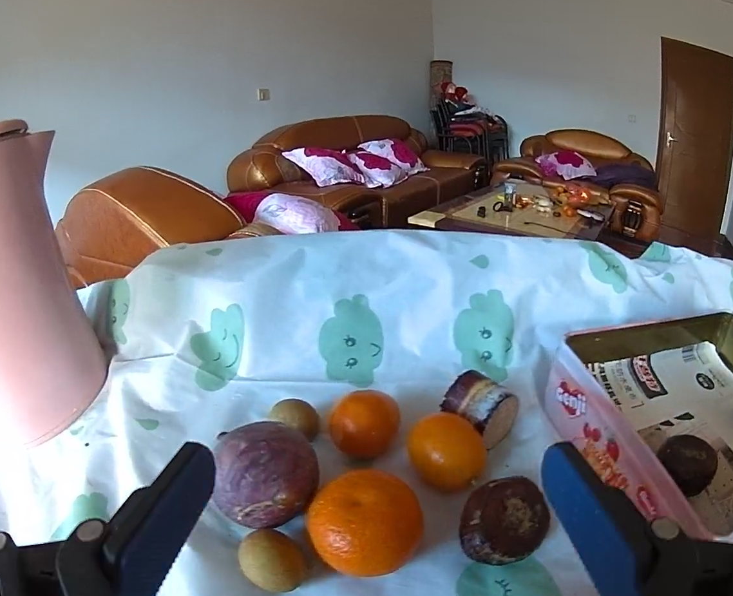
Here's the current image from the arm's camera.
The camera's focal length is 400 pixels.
I want to know how far pixel <549, 86> is from the camera.
Roughly 3.50m
Give me the depth of pixel <399, 102>.
Roughly 3.76m
checking depth order, pixel <690, 203> or pixel <115, 444> nearer the camera?
Pixel <115, 444>
